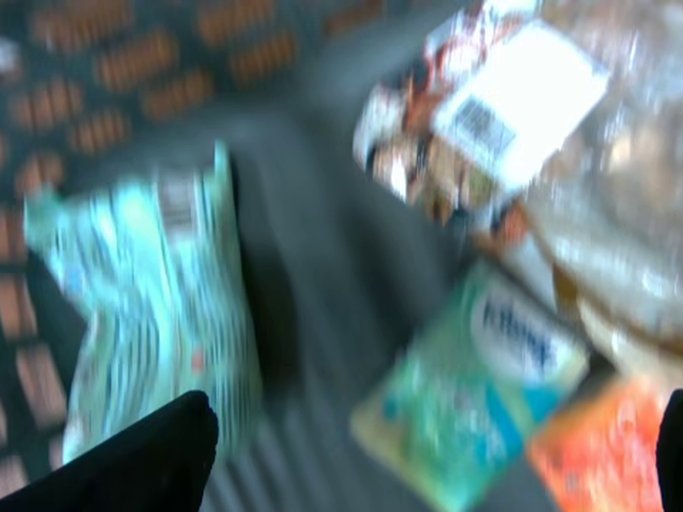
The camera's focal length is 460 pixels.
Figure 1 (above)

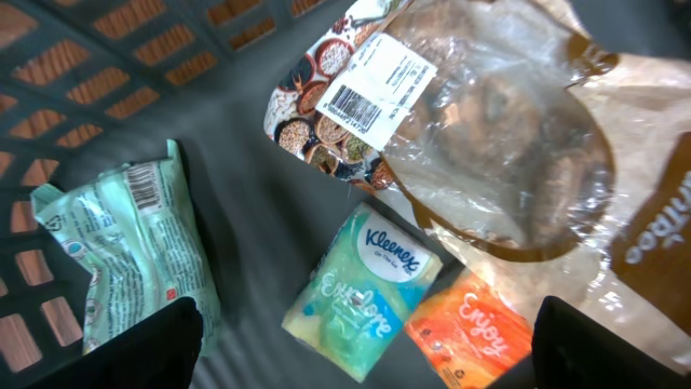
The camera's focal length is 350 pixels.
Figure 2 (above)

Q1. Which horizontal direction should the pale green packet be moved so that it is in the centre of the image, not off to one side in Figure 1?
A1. left

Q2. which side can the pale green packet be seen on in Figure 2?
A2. left

